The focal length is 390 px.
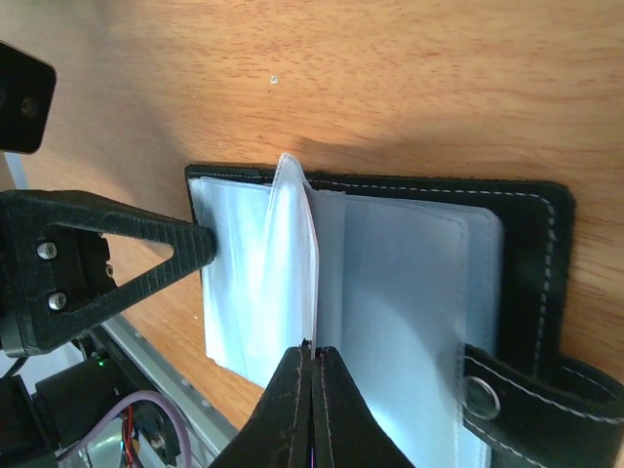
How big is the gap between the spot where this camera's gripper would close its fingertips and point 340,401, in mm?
31

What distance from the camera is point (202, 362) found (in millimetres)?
242

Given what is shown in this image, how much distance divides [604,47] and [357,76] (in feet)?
0.184

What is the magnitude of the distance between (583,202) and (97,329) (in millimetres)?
422

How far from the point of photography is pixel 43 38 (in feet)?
0.919

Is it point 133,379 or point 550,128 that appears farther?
point 133,379

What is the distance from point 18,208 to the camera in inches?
5.66

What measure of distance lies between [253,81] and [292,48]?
22 millimetres

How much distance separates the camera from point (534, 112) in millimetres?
80

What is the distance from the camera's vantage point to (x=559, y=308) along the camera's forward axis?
85 millimetres

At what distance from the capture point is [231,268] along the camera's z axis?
0.166m

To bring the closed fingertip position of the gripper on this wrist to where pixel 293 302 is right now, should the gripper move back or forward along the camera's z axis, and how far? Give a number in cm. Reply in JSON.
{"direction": "forward", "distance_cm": 4.1}

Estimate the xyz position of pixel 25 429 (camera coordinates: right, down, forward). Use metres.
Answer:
(-0.048, 0.034, 0.064)

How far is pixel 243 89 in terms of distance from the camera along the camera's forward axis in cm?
14.2

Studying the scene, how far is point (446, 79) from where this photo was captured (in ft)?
0.298

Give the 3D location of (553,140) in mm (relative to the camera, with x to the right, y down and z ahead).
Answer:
(51, -19, 79)

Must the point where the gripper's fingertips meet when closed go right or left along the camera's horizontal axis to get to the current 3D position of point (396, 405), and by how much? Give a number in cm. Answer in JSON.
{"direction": "right", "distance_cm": 2.6}

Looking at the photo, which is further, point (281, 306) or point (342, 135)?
point (281, 306)

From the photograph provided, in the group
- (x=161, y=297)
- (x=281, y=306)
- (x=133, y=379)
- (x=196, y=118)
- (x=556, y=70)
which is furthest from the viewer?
(x=133, y=379)

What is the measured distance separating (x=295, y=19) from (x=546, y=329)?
0.109 meters

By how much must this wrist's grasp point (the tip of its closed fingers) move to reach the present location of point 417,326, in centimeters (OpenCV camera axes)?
(2.8, -0.9, 0.6)

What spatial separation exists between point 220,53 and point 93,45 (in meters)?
0.129

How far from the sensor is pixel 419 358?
4.08 inches

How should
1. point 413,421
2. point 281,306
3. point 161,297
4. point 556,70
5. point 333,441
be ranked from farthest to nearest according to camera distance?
point 161,297, point 281,306, point 413,421, point 556,70, point 333,441

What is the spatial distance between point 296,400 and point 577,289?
0.066 metres

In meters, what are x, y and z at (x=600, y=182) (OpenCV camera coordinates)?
(0.058, -0.010, 0.076)

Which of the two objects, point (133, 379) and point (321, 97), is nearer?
point (321, 97)
